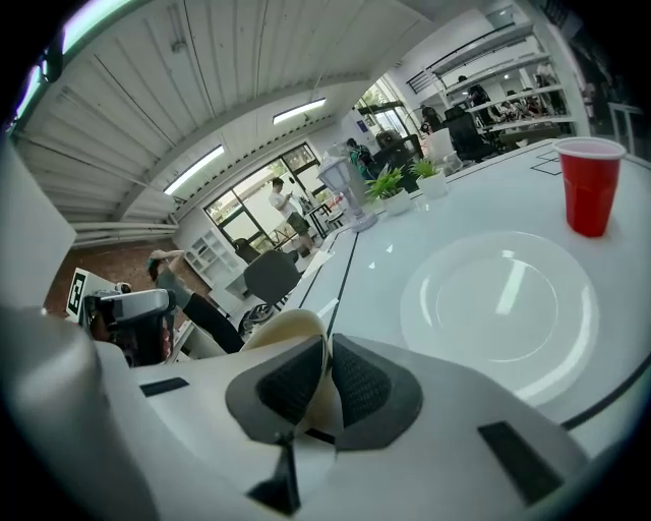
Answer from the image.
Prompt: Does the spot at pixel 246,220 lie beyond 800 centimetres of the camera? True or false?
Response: False.

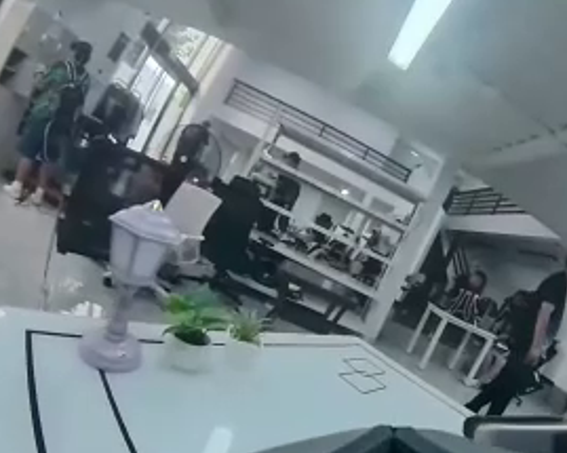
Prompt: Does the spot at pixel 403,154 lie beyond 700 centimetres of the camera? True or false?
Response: False.

